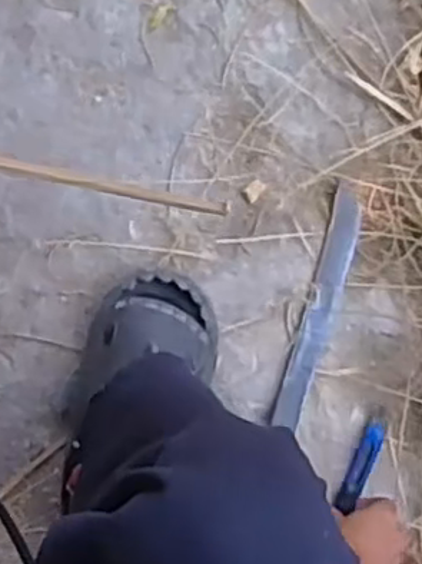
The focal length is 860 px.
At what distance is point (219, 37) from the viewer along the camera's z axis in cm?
97.6

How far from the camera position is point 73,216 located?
0.92 m

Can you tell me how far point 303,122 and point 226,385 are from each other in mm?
305

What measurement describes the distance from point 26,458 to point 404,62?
23.84 inches

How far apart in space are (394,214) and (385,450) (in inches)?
10.44

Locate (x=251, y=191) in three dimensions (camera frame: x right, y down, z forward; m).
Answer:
(0.043, -0.099, 0.959)

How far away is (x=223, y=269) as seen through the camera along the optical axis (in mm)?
945

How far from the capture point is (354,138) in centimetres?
98.6

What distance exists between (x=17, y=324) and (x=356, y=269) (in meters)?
0.38

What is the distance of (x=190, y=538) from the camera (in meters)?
0.36

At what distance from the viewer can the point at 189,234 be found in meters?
0.94

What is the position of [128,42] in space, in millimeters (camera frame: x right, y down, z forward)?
(-92, -262, 957)

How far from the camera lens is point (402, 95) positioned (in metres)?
1.00

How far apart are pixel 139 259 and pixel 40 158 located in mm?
153

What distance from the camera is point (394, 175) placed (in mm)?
989

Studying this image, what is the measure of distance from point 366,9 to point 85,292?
0.45 meters

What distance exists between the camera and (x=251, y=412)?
0.94 metres

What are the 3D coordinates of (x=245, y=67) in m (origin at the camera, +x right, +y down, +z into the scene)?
(0.037, -0.237, 0.976)
